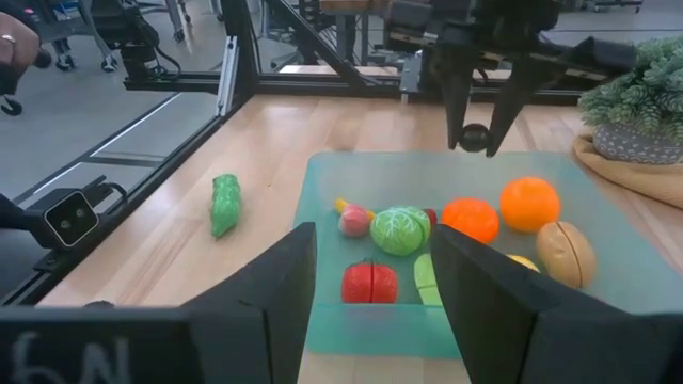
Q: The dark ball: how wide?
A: around 23 mm
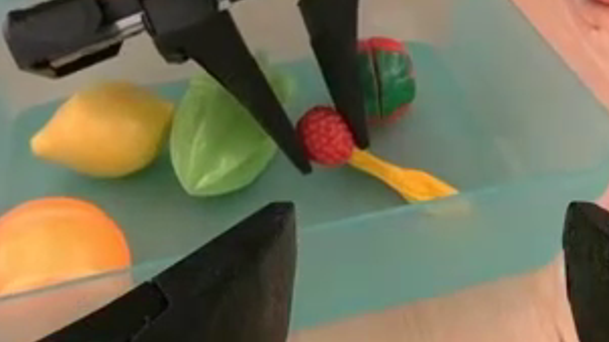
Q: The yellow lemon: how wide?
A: around 47 mm
